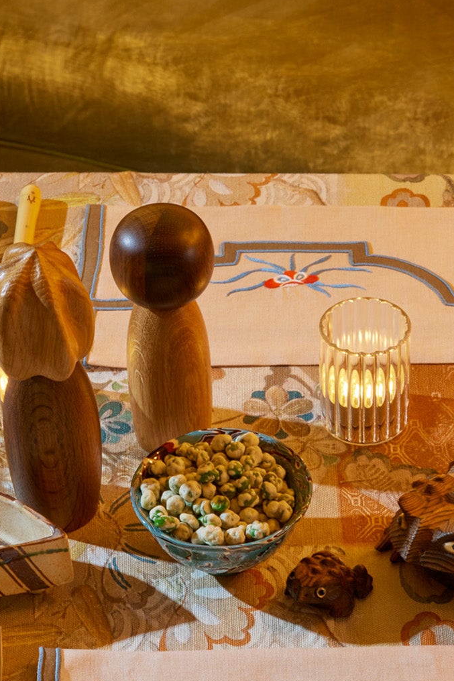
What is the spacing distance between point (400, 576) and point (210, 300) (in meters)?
0.37

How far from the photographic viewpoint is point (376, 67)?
1970mm

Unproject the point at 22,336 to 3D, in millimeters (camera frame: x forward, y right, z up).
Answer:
(841, -136, 2)

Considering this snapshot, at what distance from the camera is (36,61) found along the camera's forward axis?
6.74 feet

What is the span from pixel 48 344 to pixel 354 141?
118 centimetres

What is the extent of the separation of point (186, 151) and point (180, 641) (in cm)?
127

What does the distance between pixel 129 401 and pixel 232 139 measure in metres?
1.01

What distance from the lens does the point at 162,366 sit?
0.96m

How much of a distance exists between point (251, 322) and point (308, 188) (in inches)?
9.1

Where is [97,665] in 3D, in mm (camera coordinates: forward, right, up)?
(831, -88, -220)

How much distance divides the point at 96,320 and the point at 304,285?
0.66 feet

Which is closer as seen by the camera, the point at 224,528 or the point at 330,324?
the point at 224,528

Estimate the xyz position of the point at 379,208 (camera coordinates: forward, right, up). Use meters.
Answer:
(1.26, 0.15, 0.13)

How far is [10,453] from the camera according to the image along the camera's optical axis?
2.99 feet

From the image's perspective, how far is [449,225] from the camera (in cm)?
124

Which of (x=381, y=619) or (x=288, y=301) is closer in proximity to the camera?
(x=381, y=619)

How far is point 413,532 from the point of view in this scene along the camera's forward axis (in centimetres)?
87

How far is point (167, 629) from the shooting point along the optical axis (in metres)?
0.87

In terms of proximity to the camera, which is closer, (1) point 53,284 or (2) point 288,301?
(1) point 53,284

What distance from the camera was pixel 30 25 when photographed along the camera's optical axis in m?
2.08

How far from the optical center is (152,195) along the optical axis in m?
1.31
